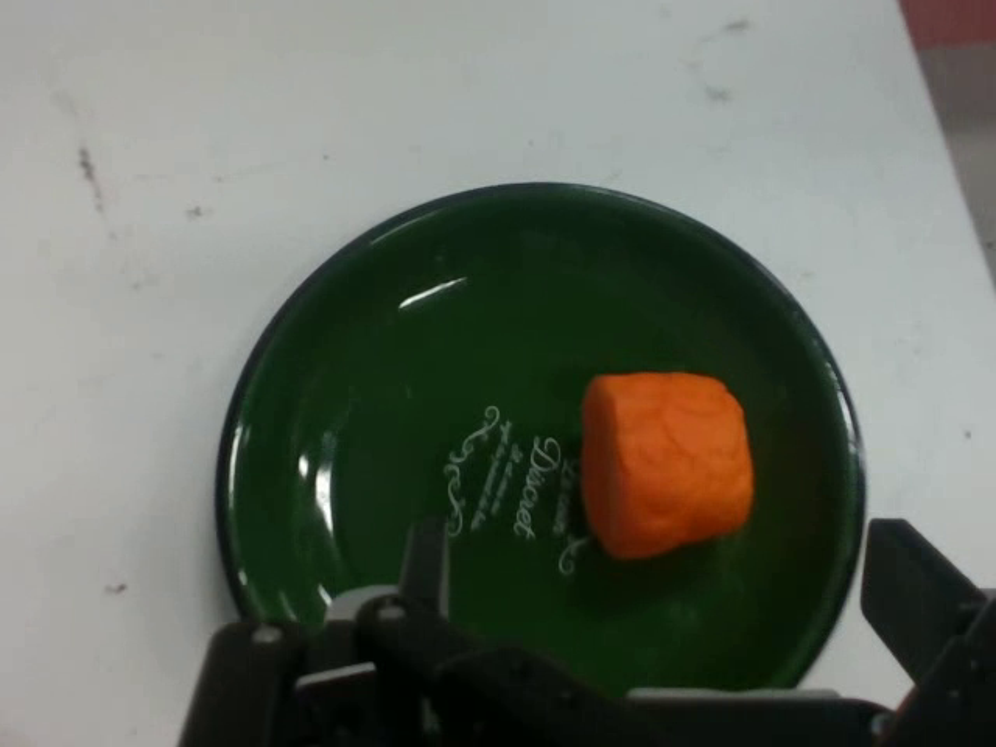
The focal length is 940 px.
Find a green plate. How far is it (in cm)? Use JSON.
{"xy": [358, 375], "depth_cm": 36.9}
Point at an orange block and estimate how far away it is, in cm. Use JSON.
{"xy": [665, 464], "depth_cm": 29.7}
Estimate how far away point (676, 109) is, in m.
0.427
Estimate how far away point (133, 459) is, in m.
0.369
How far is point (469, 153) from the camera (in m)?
0.423
